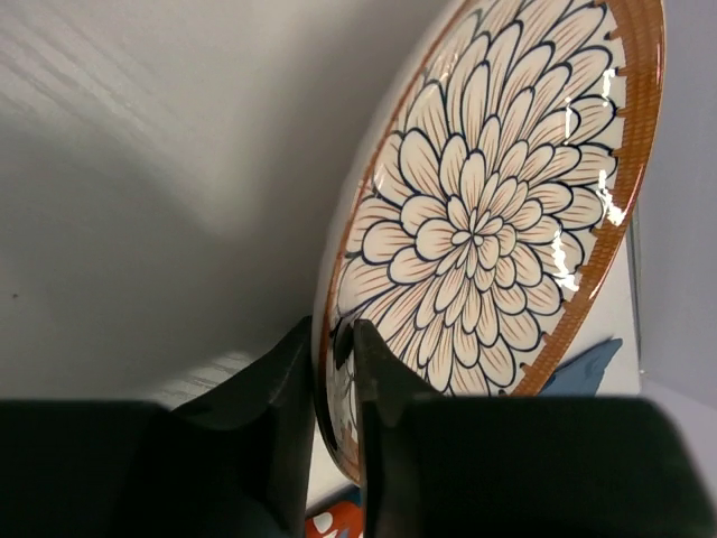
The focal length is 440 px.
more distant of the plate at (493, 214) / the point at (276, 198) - the plate at (493, 214)
